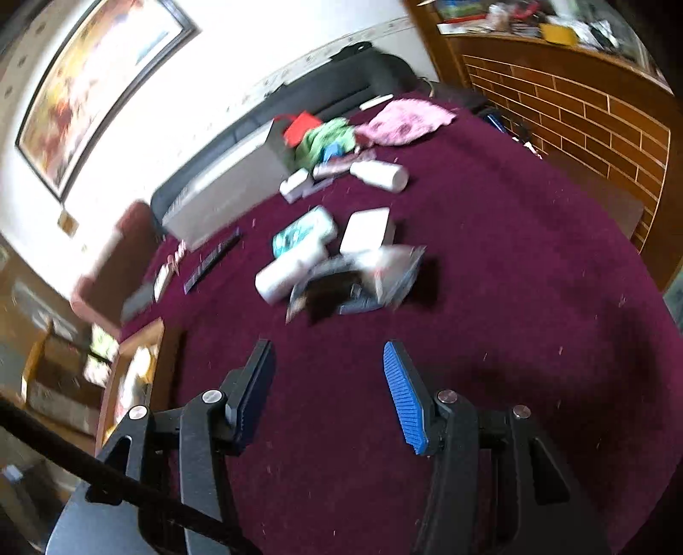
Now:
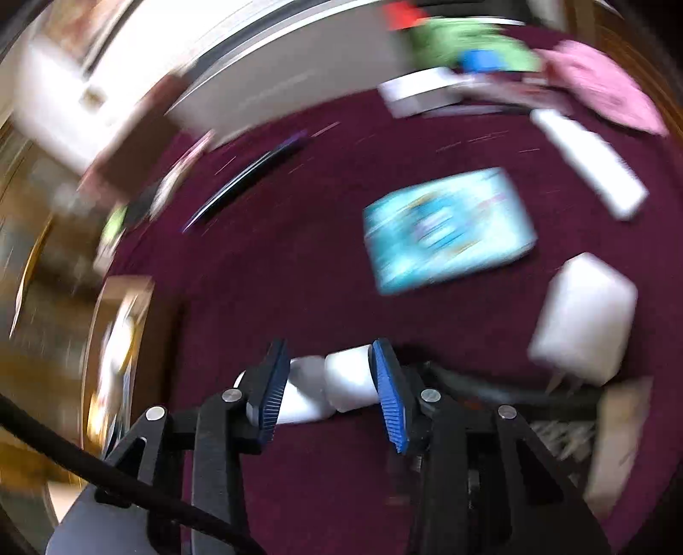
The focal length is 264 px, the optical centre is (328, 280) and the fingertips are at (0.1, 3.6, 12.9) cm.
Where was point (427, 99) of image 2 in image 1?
[303, 187]
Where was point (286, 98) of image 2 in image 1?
[229, 210]
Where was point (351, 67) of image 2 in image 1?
[263, 183]
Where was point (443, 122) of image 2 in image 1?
[312, 195]
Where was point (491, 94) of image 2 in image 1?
[334, 169]
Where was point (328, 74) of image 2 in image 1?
[252, 189]
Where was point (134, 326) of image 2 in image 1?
[151, 354]
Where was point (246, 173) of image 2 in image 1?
[213, 258]
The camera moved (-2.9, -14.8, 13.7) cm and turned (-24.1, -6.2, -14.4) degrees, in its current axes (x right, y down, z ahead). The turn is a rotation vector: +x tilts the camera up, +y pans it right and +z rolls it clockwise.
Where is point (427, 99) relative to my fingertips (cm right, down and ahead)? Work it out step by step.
Match in image 1: (303, 187)
Lens distortion: too large to triangulate
Estimated depth: about 16.3 cm
Right of the camera: about 8.0 cm
Down from the camera: about -14.5 cm
From the fingertips = (right, down, depth) - fingertips = (8.0, -14.5, 16.3) - (0.1, 3.6, 12.9) = (7.9, -18.1, 3.4) cm
Is that point where the fingertips would close? no
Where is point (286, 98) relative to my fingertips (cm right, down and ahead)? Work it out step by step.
Match in image 1: (229, 210)
Lens distortion: too large to triangulate
Estimated depth: about 23.6 cm
Right of the camera: about -4.6 cm
Down from the camera: about -20.0 cm
From the fingertips = (right, down, depth) - fingertips = (-4.6, -20.0, 23.6) - (0.1, 3.6, 12.9) = (-4.7, -23.6, 10.7) cm
Is that point where the fingertips would close? no
